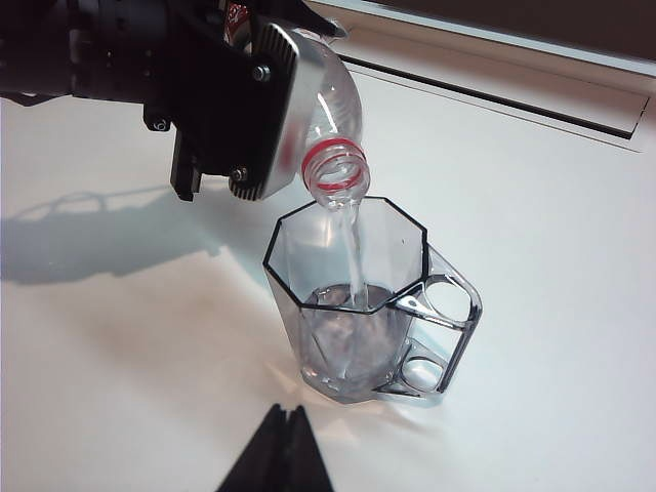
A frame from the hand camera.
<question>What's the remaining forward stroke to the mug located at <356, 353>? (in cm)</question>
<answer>10.7 centimeters</answer>
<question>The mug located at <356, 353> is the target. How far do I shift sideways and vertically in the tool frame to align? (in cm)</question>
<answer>right: 1.8 centimeters, down: 8.5 centimeters</answer>
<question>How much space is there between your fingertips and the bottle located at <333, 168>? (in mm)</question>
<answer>149 millimeters</answer>
